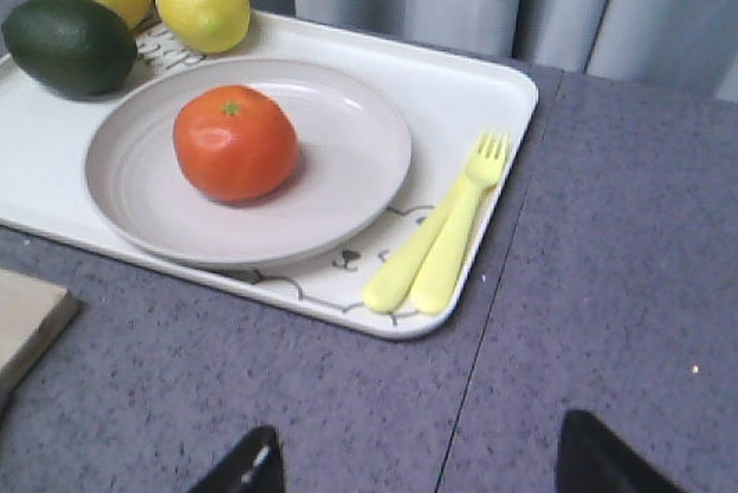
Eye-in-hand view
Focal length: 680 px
<question>How much lateral travel brings the tool tip in line with the wooden cutting board located at (22, 311), in mm? Return JSON. Positive means left.</question>
<answer>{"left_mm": 204}</answer>
<question>How far do I need to slide sideways to line up with the plate located at (355, 146), in mm? Return JSON. Positive means left.</question>
<answer>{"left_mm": 42}</answer>
<question>What advance is still needed to bring the fingertips level with the plate located at (355, 146), in mm? Return JSON.</question>
<answer>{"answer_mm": 375}</answer>
